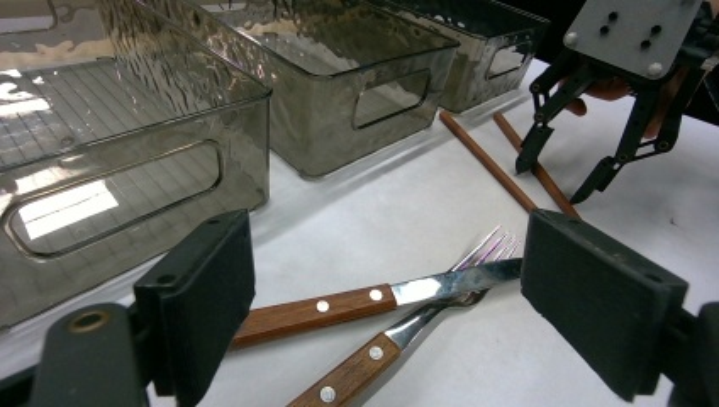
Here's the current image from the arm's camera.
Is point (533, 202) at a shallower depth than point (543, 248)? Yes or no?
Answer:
no
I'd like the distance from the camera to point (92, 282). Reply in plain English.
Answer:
Roughly 6.6 in.
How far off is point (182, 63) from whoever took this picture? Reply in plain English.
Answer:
Around 9.7 in.
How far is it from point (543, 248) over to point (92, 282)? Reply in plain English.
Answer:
It's about 7.4 in.
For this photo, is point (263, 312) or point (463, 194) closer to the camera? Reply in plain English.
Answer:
Going with point (263, 312).
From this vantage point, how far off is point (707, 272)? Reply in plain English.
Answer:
Maybe 9.8 in.
